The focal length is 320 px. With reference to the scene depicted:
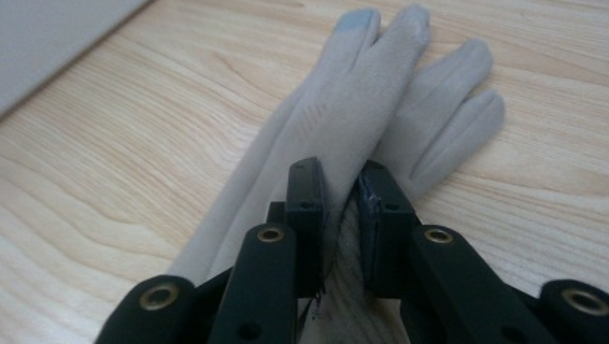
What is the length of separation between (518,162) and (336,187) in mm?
80

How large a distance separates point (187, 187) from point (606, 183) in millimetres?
159

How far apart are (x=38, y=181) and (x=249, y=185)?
0.337ft

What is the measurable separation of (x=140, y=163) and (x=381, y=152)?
4.07 inches

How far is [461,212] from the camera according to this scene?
115 mm

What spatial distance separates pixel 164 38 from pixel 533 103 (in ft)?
0.639

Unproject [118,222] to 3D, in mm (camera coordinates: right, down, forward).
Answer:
(-74, 20, 126)

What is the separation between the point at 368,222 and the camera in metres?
0.080

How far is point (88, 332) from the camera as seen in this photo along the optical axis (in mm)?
105

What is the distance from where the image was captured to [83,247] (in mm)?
121

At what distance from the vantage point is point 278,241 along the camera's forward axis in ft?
0.219

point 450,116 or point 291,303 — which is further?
point 450,116

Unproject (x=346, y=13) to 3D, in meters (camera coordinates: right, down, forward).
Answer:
(0.023, -0.087, 0.175)

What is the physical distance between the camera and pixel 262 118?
0.484ft

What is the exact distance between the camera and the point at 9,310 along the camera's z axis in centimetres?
11.1

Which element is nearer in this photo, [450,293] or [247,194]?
[450,293]

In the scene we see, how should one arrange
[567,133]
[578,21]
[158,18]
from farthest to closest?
[158,18] > [578,21] > [567,133]

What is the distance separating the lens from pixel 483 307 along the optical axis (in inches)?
1.98

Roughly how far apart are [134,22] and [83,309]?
17.0cm

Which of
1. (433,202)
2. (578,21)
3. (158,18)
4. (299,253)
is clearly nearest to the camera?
(299,253)

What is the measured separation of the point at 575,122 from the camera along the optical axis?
0.430 feet

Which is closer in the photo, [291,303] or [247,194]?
[291,303]

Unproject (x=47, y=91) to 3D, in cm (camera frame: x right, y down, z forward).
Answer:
(-13.8, -4.3, 17.1)
